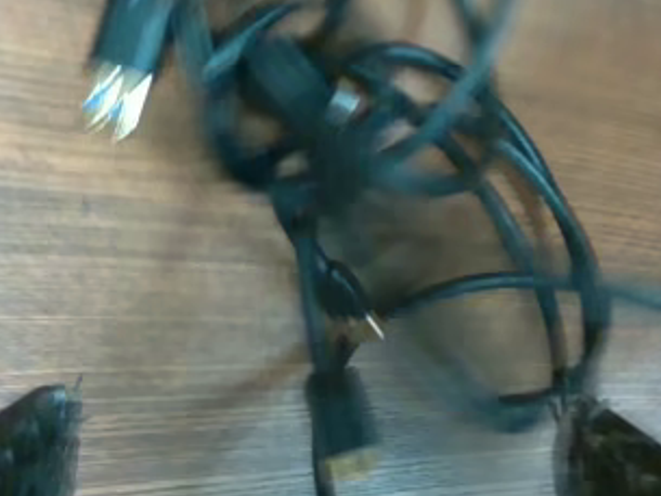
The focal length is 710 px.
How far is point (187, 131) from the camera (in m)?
0.206
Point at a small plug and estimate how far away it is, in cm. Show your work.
Position in the image: (337, 401)
Edges: (334, 370), (353, 479)
Size in pixels = √((353 - 334)² + (479 - 370)²) = 111 px
Actual size ≈ 3.9 cm
Distance from the camera = focal length · actual size / size in pixels = 710 · 3.9 / 111 = 24.9 cm
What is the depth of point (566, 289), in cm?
27.6
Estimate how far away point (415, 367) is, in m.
0.246
